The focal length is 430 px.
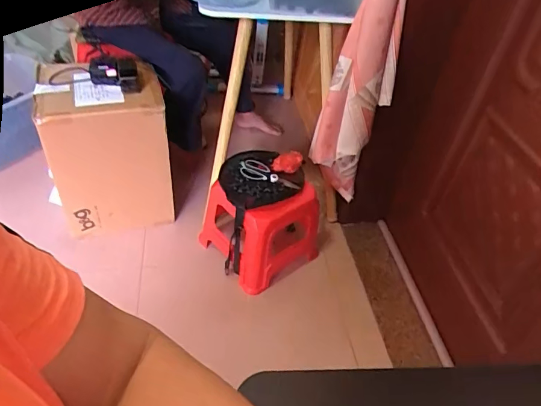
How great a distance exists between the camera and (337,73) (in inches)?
49.21

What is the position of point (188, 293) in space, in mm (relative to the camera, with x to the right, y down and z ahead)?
(-288, 318, 1517)

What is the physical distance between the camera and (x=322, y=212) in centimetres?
172.4

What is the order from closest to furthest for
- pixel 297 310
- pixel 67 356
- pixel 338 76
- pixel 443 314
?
1. pixel 67 356
2. pixel 338 76
3. pixel 297 310
4. pixel 443 314

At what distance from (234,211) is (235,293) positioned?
34.2 centimetres

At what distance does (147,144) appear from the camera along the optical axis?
1316 millimetres

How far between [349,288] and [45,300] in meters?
1.27

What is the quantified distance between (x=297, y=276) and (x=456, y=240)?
0.56 meters

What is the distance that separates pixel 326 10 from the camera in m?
1.16

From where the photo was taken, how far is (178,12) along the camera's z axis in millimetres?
1994

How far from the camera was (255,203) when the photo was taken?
4.031 feet

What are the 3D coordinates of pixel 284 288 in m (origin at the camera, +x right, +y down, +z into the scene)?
(0.050, 0.306, 1.528)

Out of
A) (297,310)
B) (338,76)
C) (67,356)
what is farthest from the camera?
(297,310)

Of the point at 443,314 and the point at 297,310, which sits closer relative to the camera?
the point at 297,310

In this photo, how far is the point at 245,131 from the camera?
2.13 metres

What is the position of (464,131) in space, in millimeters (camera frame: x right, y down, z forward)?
(483, -178, 1071)

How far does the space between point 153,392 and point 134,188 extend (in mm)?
1203

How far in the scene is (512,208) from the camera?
1.09 m

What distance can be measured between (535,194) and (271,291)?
85.4 cm

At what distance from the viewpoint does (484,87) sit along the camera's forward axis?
1071 mm

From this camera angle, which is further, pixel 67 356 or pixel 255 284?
pixel 255 284

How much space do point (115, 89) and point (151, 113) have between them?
142 mm

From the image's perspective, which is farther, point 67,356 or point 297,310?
point 297,310
